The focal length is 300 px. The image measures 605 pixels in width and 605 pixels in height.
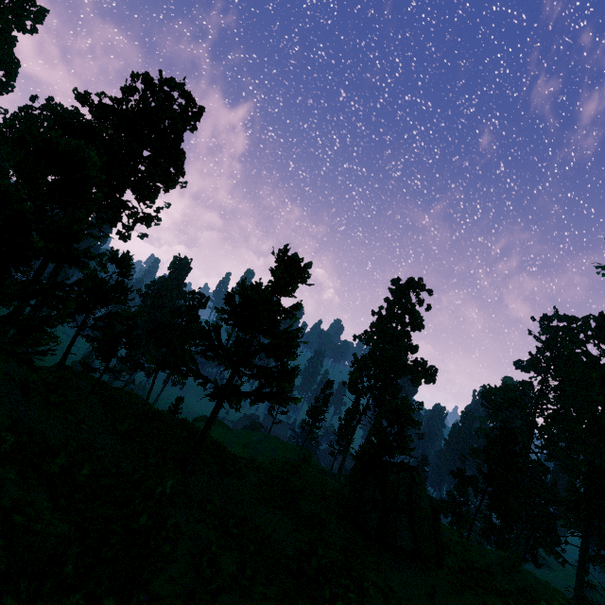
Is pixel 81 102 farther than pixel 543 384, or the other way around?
pixel 543 384

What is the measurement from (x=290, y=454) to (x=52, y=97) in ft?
293

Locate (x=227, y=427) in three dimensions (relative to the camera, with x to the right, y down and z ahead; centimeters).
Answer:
(-1812, 3020, 7294)

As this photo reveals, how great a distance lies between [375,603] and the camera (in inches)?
396

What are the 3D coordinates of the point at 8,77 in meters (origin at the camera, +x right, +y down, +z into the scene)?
(-56.98, -43.62, 58.53)

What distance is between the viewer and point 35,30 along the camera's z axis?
61.8 meters

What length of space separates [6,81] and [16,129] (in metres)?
9.70

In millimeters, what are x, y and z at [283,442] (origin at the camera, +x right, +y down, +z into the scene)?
(-4244, 30744, 66250)

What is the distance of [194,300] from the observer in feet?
168

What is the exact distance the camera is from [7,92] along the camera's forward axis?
57000 mm

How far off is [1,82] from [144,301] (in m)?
49.4

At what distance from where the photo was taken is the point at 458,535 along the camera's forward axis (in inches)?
665

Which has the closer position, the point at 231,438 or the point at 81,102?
the point at 81,102

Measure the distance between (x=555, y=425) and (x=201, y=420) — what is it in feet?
258

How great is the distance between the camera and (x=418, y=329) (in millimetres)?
54531

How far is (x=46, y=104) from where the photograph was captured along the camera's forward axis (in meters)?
62.5

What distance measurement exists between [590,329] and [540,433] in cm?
2593

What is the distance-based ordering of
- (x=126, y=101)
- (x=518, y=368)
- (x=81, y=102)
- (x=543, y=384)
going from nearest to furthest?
(x=81, y=102), (x=126, y=101), (x=543, y=384), (x=518, y=368)

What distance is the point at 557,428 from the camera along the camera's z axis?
214 ft

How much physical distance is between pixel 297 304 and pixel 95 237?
8.55 m

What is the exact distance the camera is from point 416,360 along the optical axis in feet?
174

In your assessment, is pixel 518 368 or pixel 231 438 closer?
pixel 231 438

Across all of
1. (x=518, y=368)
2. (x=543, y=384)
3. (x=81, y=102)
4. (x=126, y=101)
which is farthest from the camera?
(x=518, y=368)
